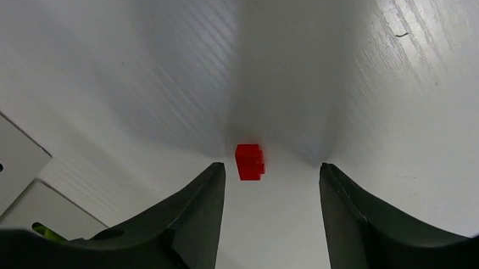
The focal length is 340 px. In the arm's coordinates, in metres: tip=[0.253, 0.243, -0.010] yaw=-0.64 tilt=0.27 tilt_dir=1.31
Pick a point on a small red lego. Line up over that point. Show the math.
Small red lego: pixel (249, 161)
Going straight down, the gripper lands at: (272, 157)
Offset right in the picture: about -0.010 m
Offset up in the picture: about 0.001 m
Picture right, in the arm's axes = (cos(yaw), sin(yaw)) = (cos(-0.64), sin(-0.64)) = (0.802, -0.597)
Picture up, in the arm's axes = (-sin(yaw), cos(yaw)) = (0.597, 0.802)
Move = offset right * picture right + offset up * picture up = -0.010 * (0.802, -0.597) + 0.001 * (0.597, 0.802) = (-0.007, 0.007) m
New position = tip + move = (0.253, 0.243) + (-0.007, 0.007) = (0.246, 0.250) m
Distance to move = sqrt((-0.007)^2 + 0.007^2) = 0.010 m
Lined up before moving (within 0.02 m)? 0.010 < 0.02, so yes
